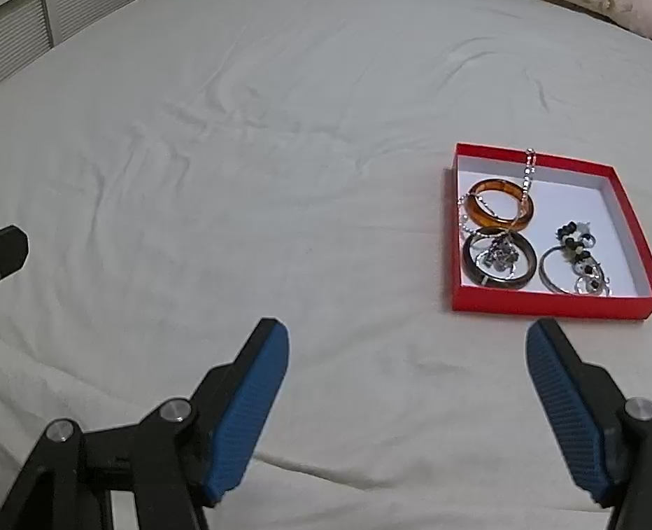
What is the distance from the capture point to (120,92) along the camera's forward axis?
0.62m

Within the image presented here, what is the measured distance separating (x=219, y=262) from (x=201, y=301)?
45mm

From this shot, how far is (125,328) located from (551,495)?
1.207ft

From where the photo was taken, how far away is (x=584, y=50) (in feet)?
2.66

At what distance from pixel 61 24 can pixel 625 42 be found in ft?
6.83

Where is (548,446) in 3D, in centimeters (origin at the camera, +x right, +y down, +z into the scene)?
(16.2, 14.6, 27.8)

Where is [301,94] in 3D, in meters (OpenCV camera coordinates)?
(-0.043, -0.248, 0.599)

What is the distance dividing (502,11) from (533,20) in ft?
0.30

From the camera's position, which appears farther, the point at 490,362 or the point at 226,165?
the point at 226,165

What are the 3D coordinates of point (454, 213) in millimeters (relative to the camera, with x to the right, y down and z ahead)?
(130, -52, 419)

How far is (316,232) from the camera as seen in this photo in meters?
0.42

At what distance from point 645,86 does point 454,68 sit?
0.49m

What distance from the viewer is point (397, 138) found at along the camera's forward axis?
528mm

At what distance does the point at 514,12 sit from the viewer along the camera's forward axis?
95.1 cm

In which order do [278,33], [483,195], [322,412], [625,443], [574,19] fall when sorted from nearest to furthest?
[625,443], [322,412], [483,195], [278,33], [574,19]

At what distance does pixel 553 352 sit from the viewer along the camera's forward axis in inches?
3.67

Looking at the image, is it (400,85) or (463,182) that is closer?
(463,182)

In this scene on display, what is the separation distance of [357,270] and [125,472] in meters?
0.33

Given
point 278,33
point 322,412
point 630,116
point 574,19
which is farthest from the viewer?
point 574,19

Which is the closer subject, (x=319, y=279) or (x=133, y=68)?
(x=319, y=279)

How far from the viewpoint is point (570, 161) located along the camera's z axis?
443mm

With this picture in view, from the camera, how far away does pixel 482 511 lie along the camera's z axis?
250 millimetres

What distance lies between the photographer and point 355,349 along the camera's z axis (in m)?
0.34
